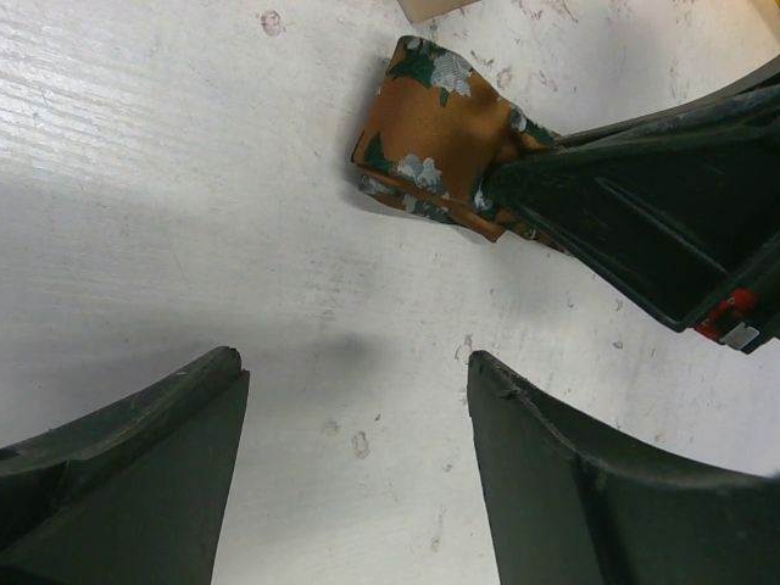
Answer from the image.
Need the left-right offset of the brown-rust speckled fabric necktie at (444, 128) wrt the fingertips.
Right 1.0 in.
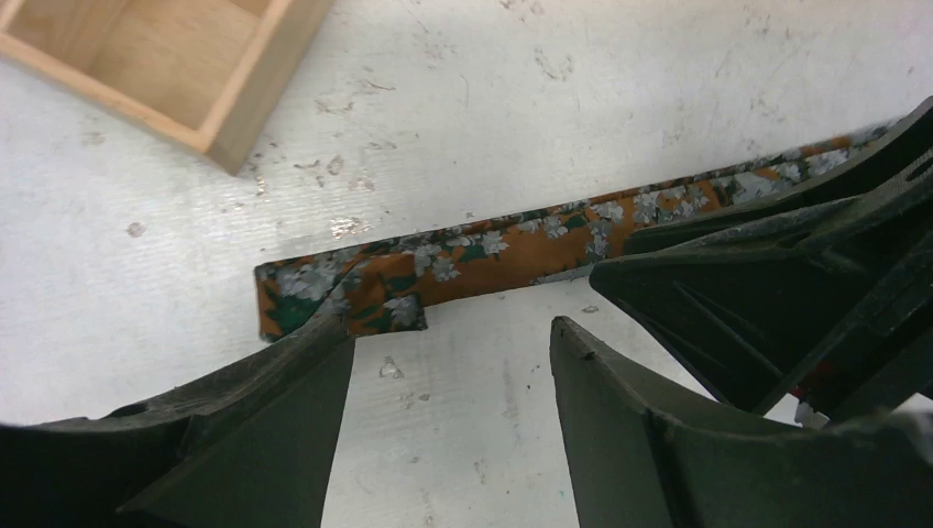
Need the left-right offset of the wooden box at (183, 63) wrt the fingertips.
Left 5.3 in.
